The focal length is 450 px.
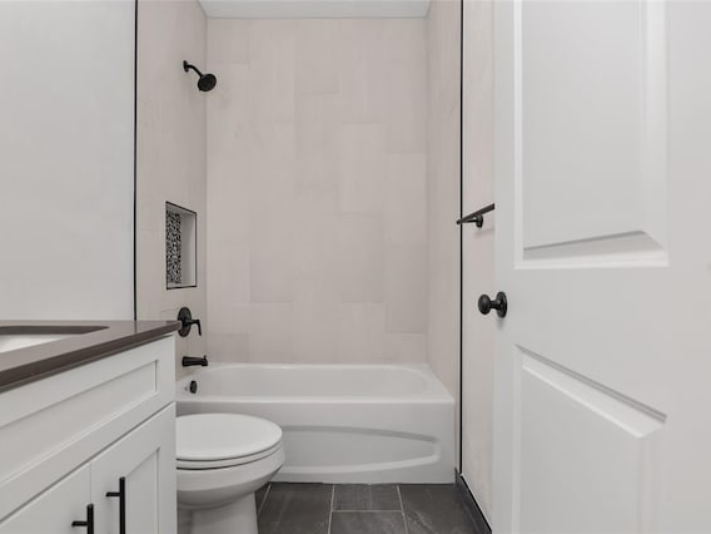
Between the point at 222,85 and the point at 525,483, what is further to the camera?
the point at 222,85

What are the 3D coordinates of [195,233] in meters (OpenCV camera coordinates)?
(-0.95, -0.20, 2.67)

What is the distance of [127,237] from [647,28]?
184 centimetres

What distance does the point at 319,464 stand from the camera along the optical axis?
212 centimetres

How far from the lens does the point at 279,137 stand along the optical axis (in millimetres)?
2855

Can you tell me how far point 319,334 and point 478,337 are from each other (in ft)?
4.28

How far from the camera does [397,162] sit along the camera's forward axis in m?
2.86

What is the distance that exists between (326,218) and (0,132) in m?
1.86

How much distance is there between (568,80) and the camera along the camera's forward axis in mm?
683

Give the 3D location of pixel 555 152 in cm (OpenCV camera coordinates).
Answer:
(32, -18, 72)

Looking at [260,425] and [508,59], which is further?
[260,425]

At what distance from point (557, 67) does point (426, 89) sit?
2.27 meters

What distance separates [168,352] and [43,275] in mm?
600

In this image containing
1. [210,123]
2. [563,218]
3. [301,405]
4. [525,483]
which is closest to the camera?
[563,218]

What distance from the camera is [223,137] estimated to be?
9.31 feet

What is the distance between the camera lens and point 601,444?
1.95 feet

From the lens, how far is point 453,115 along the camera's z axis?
2155mm

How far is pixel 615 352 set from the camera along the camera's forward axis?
56cm

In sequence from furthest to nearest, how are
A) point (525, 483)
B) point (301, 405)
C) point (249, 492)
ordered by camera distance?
point (301, 405), point (249, 492), point (525, 483)

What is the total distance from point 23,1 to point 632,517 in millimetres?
1789

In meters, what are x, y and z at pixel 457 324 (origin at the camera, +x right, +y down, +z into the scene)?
(0.48, 0.27, 2.11)

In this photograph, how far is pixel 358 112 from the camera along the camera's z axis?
2.85m

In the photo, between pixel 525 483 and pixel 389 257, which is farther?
pixel 389 257
